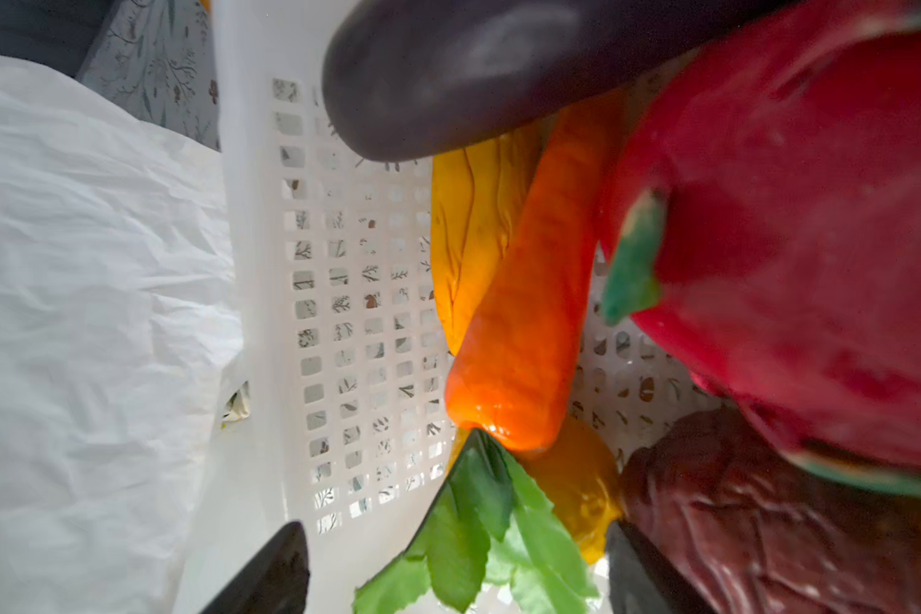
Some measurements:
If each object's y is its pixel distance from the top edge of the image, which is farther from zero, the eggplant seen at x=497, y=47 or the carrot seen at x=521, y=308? the carrot
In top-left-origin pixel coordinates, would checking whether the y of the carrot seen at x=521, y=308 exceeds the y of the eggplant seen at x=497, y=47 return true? yes
